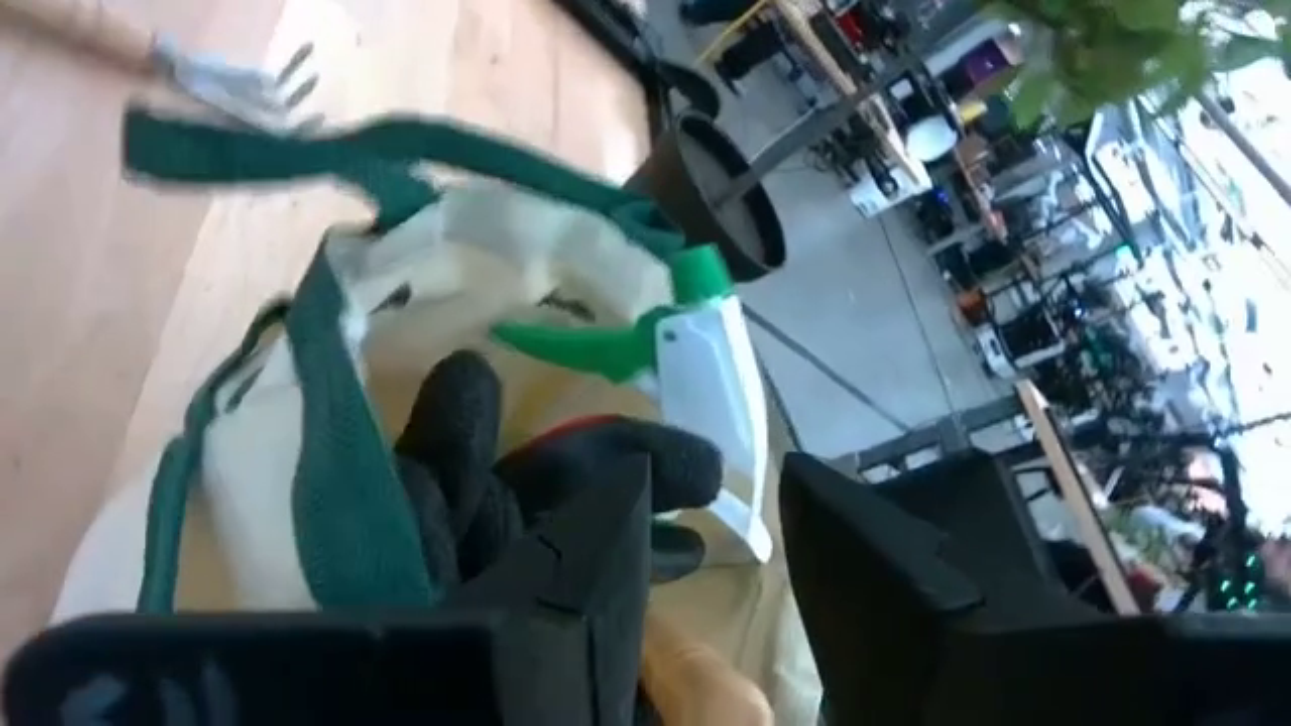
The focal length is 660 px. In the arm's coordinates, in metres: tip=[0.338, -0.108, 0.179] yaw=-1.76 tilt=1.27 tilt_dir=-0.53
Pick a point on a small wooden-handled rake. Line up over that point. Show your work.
Small wooden-handled rake: pixel (257, 97)
Where the gripper would land: (247, 710)
Error right in the picture ~ -0.104 m
Error up in the picture ~ 0.231 m
Picture right, in the arm's axes = (cos(yaw), sin(yaw)) = (cos(-1.76), sin(-1.76)) = (-0.188, -0.982)
Picture up, in the arm's axes = (-sin(yaw), cos(yaw)) = (0.982, -0.188)
Move = error right * picture right + error up * picture up = -0.104 * (-0.188, -0.982) + 0.231 * (0.982, -0.188) = (0.246, 0.059) m
Goal = tip + move = (0.338, -0.108) + (0.246, 0.059) = (0.584, -0.049) m
Length of the move = sqrt(0.246**2 + 0.059**2) = 0.253 m
Lined up to begin with (within 0.02 m)? 0.253 >= 0.02, so no
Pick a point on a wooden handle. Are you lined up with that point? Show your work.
Wooden handle: pixel (105, 41)
Where the gripper would land: (247, 710)
Error right in the picture ~ -0.150 m
Error up in the picture ~ 0.199 m
Picture right, in the arm's axes = (cos(yaw), sin(yaw)) = (cos(-1.76), sin(-1.76)) = (-0.188, -0.982)
Picture up, in the arm's axes = (-sin(yaw), cos(yaw)) = (0.982, -0.188)
Move = error right * picture right + error up * picture up = -0.150 * (-0.188, -0.982) + 0.199 * (0.982, -0.188) = (0.224, 0.110) m
Goal = tip + move = (0.338, -0.108) + (0.224, 0.110) = (0.562, 0.002) m
Length of the move = sqrt(0.224**2 + 0.110**2) = 0.250 m
Lined up (within 0.02 m)? 0.250 >= 0.02, so no
